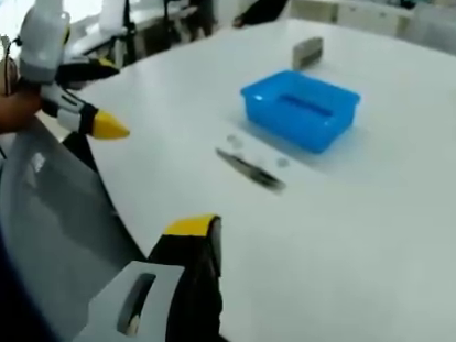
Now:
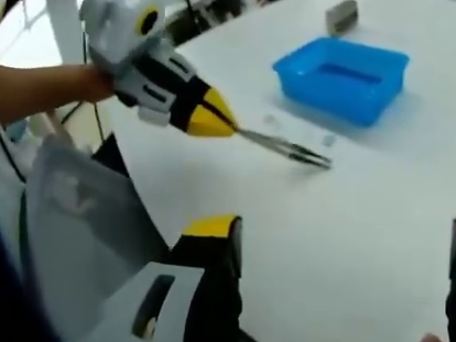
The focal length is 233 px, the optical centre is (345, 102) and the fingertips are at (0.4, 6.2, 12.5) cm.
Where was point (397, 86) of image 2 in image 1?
[348, 121]
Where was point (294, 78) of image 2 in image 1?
[257, 104]
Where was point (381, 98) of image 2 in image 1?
[333, 130]
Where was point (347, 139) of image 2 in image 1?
[299, 163]
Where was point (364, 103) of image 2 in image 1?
[316, 133]
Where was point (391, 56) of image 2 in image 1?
[345, 94]
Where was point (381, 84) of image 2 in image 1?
[334, 117]
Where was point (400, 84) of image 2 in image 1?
[351, 119]
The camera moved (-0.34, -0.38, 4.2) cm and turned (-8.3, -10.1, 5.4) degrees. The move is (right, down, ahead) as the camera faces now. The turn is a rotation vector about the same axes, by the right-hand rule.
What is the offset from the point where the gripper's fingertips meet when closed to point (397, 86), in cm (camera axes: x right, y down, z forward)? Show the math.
In image 1: (348, 121)
Lens distortion: small
Without the rotation = (348, 121) rotated by (8.3, 10.1, -5.4) degrees = (390, 85)
Parallax in x = 390 - 397 = -7 px, too small to triangulate
Depth ~ 32.3 cm
Right of the camera ~ 7.3 cm
Down from the camera ~ -2.4 cm
From the fingertips = (right, down, depth) - fingertips = (7.3, -2.4, 32.3) - (0.4, 6.2, 12.5) = (6.9, -8.6, 19.8) cm
If I closed now, would that point be between the fingertips? no
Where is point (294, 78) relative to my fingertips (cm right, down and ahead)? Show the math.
In image 1: (257, 104)
Lens distortion: small
Without the rotation = (257, 104) rotated by (8.3, 10.1, -5.4) degrees = (300, 77)
Parallax in x = 300 - 294 = 6 px, too small to triangulate
Depth ~ 32.0 cm
Right of the camera = (x - centre x) * depth / focal length = (294 - 345) * 32.0 / 233 = -7.0 cm
Down from the camera = (y - centre y) * depth / focal length = (78 - 102) * 32.0 / 233 = -3.3 cm
From the fingertips = (right, down, depth) - fingertips = (-7.0, -3.3, 32.0) - (0.4, 6.2, 12.5) = (-7.4, -9.5, 19.5) cm
If I closed now, would that point be between the fingertips? no
